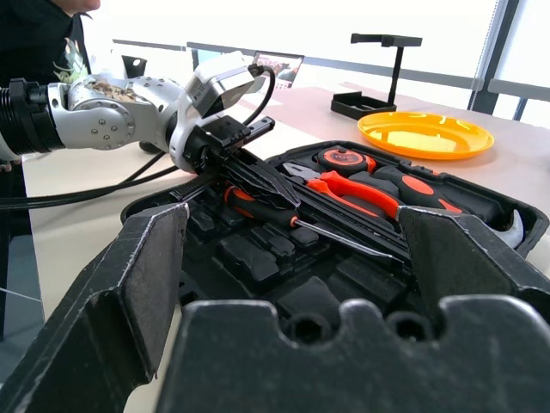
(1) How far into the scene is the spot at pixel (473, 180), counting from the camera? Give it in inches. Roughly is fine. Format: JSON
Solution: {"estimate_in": 16}
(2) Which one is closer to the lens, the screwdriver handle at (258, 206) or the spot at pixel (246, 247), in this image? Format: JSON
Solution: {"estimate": "spot at pixel (246, 247)"}
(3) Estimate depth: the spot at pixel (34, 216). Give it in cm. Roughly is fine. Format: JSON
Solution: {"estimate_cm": 32}
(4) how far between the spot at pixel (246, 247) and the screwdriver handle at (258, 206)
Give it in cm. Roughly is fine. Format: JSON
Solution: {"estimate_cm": 5}
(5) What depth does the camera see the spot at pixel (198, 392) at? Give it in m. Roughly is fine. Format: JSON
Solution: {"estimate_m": 0.04}
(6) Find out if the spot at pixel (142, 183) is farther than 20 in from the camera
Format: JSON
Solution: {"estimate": false}
